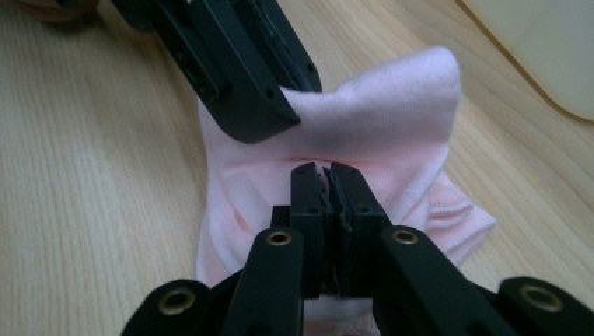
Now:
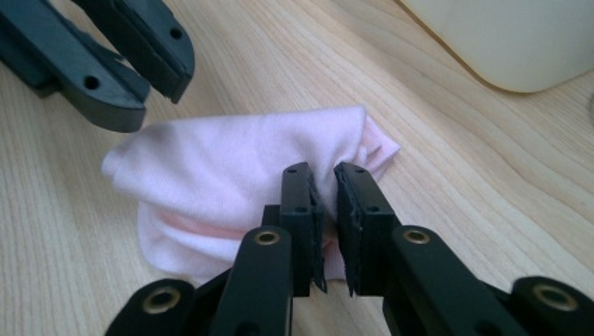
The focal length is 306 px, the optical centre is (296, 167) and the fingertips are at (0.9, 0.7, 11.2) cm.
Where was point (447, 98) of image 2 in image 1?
[516, 120]
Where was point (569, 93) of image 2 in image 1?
out of view
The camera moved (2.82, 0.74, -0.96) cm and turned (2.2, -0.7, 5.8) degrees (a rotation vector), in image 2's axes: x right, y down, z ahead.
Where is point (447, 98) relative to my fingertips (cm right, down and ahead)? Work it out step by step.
Match in image 1: (516, 120)
Lens distortion: small
Corrected for the turn = (516, 120) rotated by (-2.2, 0.7, -5.8) degrees = (515, 109)
Parallax in x = 515 - 447 = 68 px
Pixels from centre = 515 - 296 = 219 px
Depth = (focal length * move right - pixels from centre * move ahead) / parallax = (306 * 2.82 - 219 * (-0.96)) / 68 = (862.92 - (-210.24)) / 68 = 1073.16 / 68 = 15.8 cm
Right of the camera = (x - centre x) * depth / focal length = (447 - 296) * 15.8 / 306 = 7.8 cm
Down from the camera = (y - centre y) * depth / focal length = (98 - 167) * 15.8 / 306 = -3.6 cm
From the fingertips = (right, down, depth) - fingertips = (7.8, -3.6, 15.8) - (0.9, 0.7, 11.2) = (6.9, -4.3, 4.6) cm
Between the fingers? no
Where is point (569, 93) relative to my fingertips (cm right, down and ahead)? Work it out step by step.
Match in image 1: out of view, so can't triangulate
Estimated depth ~ 16.1 cm
Right of the camera ~ 14.5 cm
Down from the camera ~ -4.0 cm
From the fingertips = (right, down, depth) - fingertips = (14.5, -4.0, 16.1) - (0.9, 0.7, 11.2) = (13.6, -4.7, 4.9) cm
Between the fingers? no
